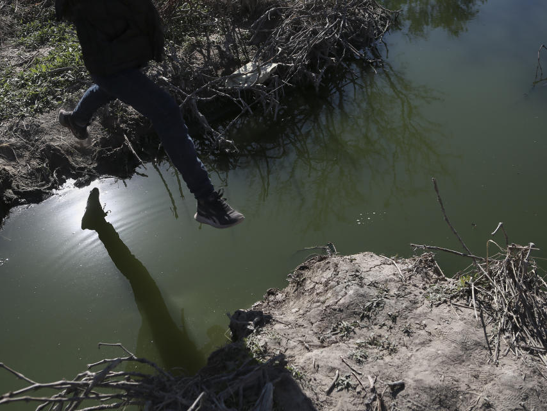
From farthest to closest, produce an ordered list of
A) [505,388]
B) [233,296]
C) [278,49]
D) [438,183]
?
[278,49], [438,183], [233,296], [505,388]

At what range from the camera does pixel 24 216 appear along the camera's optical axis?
135 inches

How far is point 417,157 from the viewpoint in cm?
379

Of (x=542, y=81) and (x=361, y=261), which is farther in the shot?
(x=542, y=81)

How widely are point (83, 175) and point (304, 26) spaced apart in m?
2.63

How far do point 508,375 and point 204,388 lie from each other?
1.24 m

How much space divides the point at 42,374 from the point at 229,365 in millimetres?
1230

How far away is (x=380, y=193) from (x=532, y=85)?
2435 millimetres

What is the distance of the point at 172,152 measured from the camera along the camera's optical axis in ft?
7.75

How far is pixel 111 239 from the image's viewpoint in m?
3.21

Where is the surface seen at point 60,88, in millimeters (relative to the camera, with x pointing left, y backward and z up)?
(2044, -4286, 1119)

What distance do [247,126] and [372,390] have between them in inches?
124

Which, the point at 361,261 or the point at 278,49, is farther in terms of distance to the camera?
the point at 278,49

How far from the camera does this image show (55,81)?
4.42 m

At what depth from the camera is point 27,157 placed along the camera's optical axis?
3753 mm

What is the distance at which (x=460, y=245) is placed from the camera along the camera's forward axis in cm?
293

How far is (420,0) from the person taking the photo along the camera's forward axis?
655 cm

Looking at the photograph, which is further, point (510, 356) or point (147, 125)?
point (147, 125)

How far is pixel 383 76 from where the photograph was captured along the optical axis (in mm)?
5011

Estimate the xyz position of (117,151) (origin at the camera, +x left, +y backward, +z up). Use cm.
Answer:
(136, -386, 47)

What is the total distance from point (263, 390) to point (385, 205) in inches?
76.9

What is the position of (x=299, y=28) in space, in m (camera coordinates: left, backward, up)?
(-0.29, -4.92, 1.98)

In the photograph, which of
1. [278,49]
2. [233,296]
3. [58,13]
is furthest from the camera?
[278,49]
